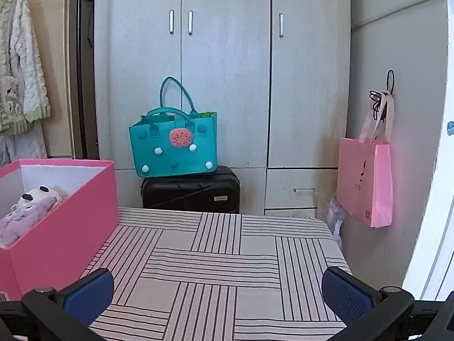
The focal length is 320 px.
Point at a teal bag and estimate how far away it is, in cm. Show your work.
Location: (172, 142)
Opposite edges: (128, 128), (216, 123)
Apparent size = √((216 - 128)² + (128 - 123)²) = 88 px
Real size ≈ 30.2 cm
Depth = focal length · real size / apparent size = 320 · 30.2 / 88 = 109.8 cm
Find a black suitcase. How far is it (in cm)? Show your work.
Location: (215, 191)
Opposite edges: (141, 184), (239, 190)
Apparent size = √((239 - 141)² + (190 - 184)²) = 98 px
Real size ≈ 34.8 cm
Depth = focal length · real size / apparent size = 320 · 34.8 / 98 = 113.6 cm
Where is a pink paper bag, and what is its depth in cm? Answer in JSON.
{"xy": [364, 176], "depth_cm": 97.6}
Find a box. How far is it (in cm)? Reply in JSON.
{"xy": [51, 256], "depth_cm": 31.7}
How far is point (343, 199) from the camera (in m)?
1.143
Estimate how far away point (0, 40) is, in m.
0.926
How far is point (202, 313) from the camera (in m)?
0.345
